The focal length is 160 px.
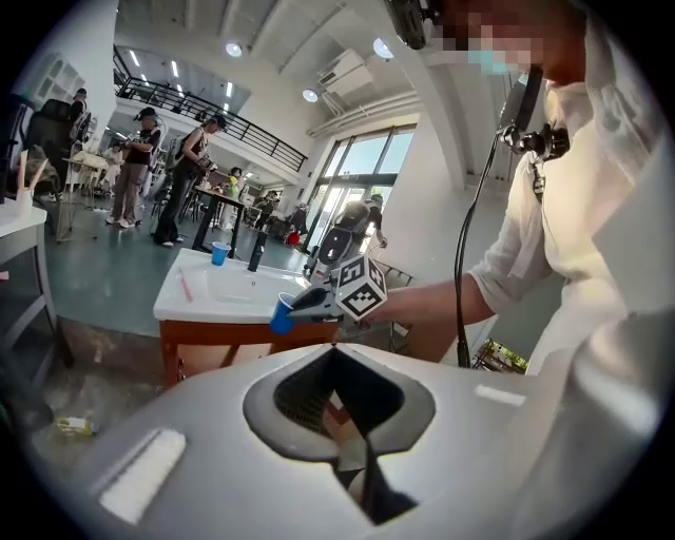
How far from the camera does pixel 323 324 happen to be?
1.838 feet

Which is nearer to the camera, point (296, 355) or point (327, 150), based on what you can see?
point (296, 355)

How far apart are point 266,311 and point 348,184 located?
180.42 inches

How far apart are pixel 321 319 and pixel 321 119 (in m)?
7.82

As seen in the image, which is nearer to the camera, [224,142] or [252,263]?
[252,263]

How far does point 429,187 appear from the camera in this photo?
2350mm

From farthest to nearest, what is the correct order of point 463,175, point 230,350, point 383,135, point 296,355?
point 383,135 > point 463,175 > point 230,350 > point 296,355

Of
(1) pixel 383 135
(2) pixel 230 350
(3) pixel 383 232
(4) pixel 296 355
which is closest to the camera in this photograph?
(4) pixel 296 355

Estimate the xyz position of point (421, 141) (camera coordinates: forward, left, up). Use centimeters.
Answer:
(250.2, -175.3, 255.2)

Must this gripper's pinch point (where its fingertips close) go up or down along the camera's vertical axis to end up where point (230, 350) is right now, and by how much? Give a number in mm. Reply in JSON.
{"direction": "down", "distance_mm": 313}

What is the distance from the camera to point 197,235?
4.333 feet

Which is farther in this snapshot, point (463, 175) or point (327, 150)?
point (327, 150)

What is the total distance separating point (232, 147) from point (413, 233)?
5.93 meters

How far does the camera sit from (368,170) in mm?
3791

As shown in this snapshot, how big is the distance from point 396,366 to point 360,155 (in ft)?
17.39

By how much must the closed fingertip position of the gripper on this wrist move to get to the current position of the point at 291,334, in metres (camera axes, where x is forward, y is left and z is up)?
(0.365, 0.146, -0.162)

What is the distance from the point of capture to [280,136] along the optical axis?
15.253 feet

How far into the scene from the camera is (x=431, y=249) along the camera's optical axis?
223.4cm

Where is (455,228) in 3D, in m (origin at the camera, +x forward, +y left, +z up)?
(2.019, -1.796, 0.583)

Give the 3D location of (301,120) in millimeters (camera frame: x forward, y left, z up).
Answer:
(4746, 1295, 5619)

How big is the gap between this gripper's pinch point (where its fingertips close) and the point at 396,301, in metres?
0.21

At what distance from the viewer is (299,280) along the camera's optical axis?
80.8 cm

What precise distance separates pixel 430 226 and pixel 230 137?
20.363 ft

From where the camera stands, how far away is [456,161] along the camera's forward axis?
5.039ft

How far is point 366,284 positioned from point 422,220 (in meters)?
2.69

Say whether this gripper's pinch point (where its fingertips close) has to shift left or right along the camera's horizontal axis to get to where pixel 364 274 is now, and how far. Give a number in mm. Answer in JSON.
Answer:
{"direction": "right", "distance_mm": 37}

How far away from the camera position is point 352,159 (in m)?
4.30
